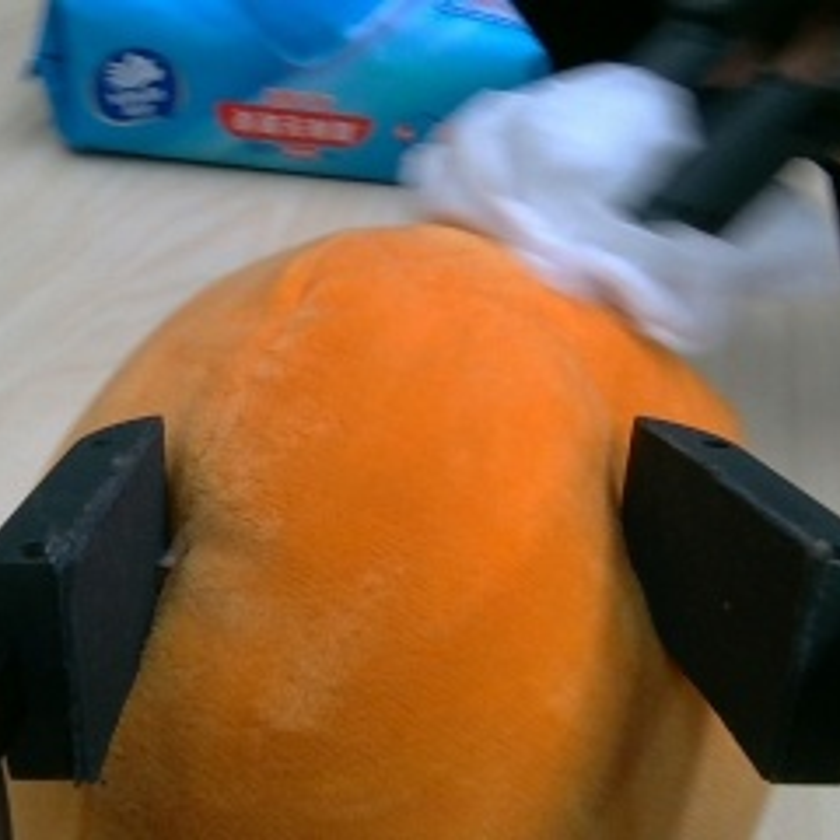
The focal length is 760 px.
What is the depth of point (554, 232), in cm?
12.6
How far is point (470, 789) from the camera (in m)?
0.077
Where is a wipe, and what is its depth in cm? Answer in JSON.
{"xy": [544, 162], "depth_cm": 12.7}
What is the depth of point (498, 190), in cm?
13.0
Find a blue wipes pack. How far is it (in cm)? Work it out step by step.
Position in the image: (295, 85)
Opposite edges: (47, 91), (474, 91)
Apparent size = 474 − 47 = 427 px
Real size ≈ 16.5 cm
Depth = focal length × real size / apparent size = 760 × 16.5 / 427 = 29.4 cm
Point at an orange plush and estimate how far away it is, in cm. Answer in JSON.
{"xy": [407, 677], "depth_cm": 8.0}
